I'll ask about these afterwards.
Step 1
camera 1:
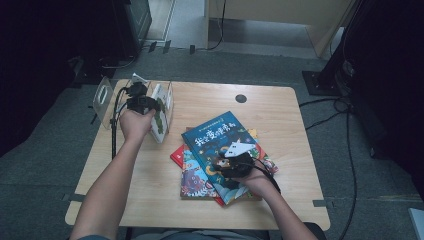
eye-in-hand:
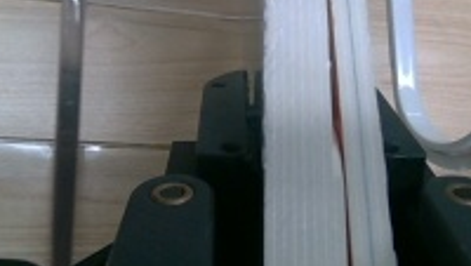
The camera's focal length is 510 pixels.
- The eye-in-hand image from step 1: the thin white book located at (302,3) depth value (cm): 8.5
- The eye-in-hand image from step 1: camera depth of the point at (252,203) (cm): 8.4
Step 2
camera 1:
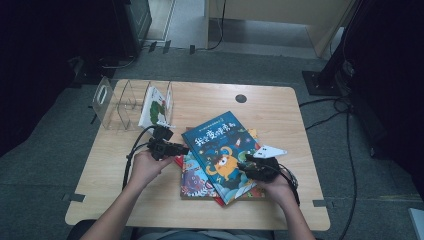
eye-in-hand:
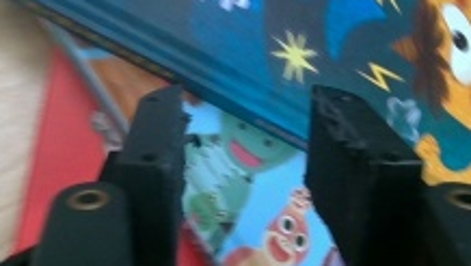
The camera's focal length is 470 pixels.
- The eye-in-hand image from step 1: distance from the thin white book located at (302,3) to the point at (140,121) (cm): 12.6
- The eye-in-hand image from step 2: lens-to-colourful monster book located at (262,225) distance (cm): 14.6
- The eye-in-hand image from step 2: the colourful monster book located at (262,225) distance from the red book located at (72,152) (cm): 6.2
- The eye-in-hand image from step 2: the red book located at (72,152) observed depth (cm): 13.6
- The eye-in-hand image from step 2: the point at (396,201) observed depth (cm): 7.8
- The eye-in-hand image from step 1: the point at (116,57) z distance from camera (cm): 20.1
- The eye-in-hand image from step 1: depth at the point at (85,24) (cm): 19.9
